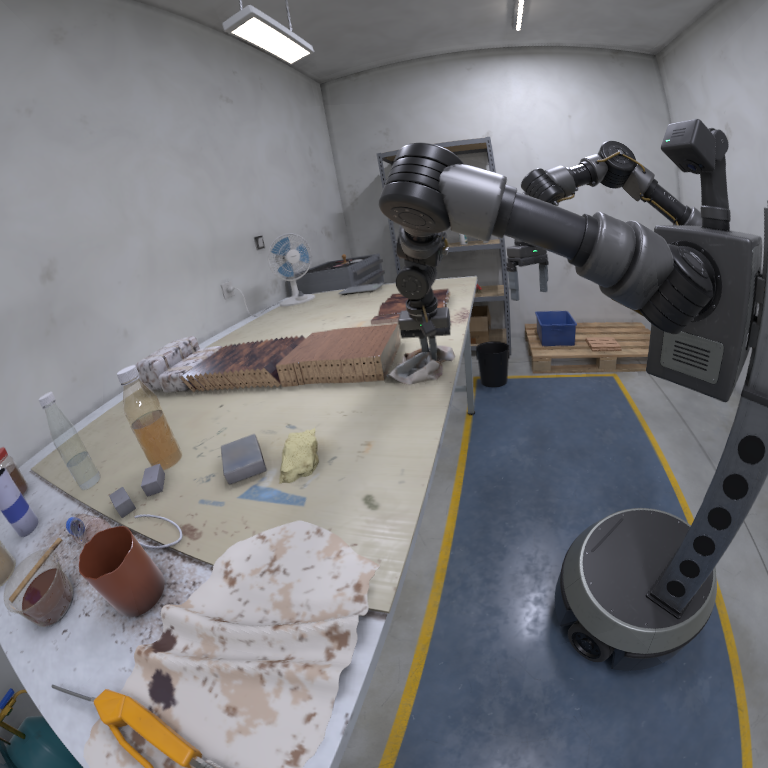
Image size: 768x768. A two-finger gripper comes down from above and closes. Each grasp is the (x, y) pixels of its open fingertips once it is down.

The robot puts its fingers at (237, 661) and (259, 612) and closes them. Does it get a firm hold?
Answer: No

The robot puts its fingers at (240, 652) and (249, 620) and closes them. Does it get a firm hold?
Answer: Yes

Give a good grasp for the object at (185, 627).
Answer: [[242, 655], [248, 617]]

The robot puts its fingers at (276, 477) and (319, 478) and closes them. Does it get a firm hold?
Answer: No

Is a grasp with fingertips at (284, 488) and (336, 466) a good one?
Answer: No

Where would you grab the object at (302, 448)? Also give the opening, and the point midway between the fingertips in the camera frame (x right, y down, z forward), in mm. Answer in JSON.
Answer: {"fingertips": [[279, 469], [323, 448]], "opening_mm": 81, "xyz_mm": [-134, 122, 564]}

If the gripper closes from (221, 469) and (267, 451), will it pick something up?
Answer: Yes

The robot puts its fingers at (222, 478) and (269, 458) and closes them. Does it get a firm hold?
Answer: Yes

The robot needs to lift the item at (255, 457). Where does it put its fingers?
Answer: [[221, 469], [267, 452]]

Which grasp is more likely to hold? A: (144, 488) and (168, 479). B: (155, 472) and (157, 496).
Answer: A

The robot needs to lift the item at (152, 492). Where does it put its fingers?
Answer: [[139, 491], [172, 478]]

